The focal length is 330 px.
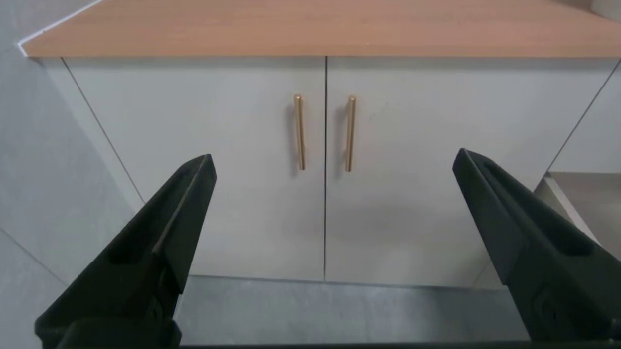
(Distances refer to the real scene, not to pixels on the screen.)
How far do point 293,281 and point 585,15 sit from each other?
987 millimetres

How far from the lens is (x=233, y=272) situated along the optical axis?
95.1 centimetres

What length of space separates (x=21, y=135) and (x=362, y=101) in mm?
525

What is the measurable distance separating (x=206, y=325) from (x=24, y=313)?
576 millimetres

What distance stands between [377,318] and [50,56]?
1.012 meters

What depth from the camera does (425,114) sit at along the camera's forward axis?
0.541 metres

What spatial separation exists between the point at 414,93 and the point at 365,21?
14.8 centimetres

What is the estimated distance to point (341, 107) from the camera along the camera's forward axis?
54.2 centimetres

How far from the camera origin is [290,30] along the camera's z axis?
50.6 cm

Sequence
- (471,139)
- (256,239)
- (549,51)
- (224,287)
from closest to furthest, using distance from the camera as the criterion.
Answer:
(549,51) < (471,139) < (256,239) < (224,287)

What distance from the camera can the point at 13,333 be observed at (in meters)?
0.488

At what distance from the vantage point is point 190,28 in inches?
20.56

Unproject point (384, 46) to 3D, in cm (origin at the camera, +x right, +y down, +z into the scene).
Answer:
(10.3, -18.0, 45.7)

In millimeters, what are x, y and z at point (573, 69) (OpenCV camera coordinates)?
(383, -153, 467)

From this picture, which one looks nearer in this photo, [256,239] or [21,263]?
[21,263]

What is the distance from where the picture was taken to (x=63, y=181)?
565 millimetres

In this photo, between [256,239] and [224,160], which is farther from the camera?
[256,239]

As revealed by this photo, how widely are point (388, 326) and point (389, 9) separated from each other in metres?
0.870

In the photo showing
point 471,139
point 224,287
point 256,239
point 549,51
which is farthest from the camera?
point 224,287

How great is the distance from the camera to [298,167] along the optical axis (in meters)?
0.609

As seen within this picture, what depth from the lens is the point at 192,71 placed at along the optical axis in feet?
1.648

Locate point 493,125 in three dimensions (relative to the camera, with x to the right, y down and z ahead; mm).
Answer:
(311, -83, 549)
